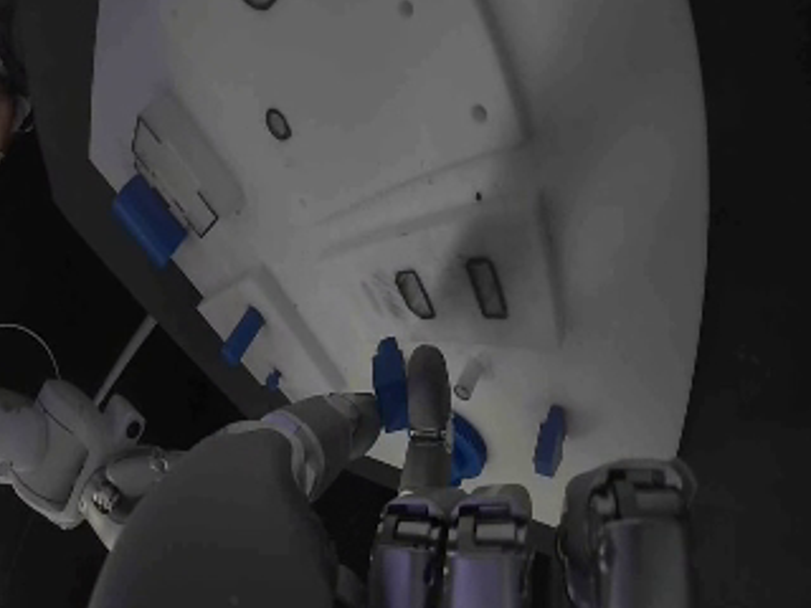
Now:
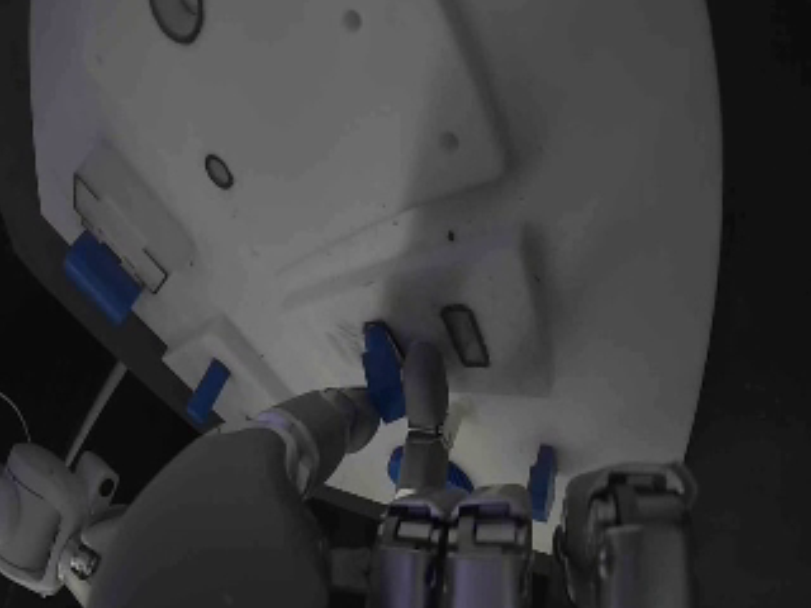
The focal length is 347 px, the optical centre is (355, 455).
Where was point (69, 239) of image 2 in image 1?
[116, 185]
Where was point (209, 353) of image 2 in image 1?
[245, 300]
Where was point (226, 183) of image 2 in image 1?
[284, 135]
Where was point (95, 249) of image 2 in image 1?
[144, 193]
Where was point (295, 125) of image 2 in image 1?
[350, 90]
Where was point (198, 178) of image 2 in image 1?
[257, 129]
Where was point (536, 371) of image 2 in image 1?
[547, 325]
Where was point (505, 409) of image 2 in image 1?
[520, 367]
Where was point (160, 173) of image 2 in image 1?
[219, 124]
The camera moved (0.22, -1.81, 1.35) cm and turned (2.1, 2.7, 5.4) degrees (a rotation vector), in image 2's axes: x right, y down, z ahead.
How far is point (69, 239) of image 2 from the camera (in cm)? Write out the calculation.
Same point in image 1: (116, 185)
Lens distortion: too large to triangulate
Estimated depth ~ 22.5 cm
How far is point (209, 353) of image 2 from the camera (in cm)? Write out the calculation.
Same point in image 1: (245, 300)
Lens distortion: too large to triangulate
Estimated depth ~ 23.4 cm
